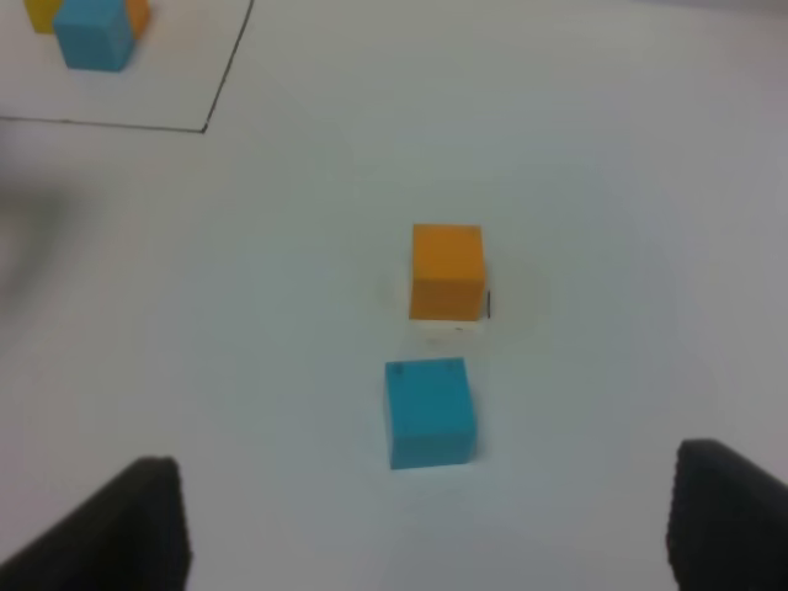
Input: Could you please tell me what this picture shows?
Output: It shows an orange block and a blue block on a pale surface, with more coloured blocks in the top left corner and dark, blurry gripper fingers at the bottom.
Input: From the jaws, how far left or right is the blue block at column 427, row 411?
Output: Centering the tool tip on the blue block at column 427, row 411 calls for a sideways translation of 14 mm right.
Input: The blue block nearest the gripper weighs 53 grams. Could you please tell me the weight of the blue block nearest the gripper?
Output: The blue block nearest the gripper weighs 53 grams.
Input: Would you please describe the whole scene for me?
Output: An orange block and a blue block sit near the middle of a pale, mostly empty surface. In the top left corner, blue, orange and yellow blocks are grouped inside an area marked off by thin dark lines. The dark, out-of-focus fingers of a gripper show at the two bottom corners.
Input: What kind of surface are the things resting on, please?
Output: A plain, pale grey surface.
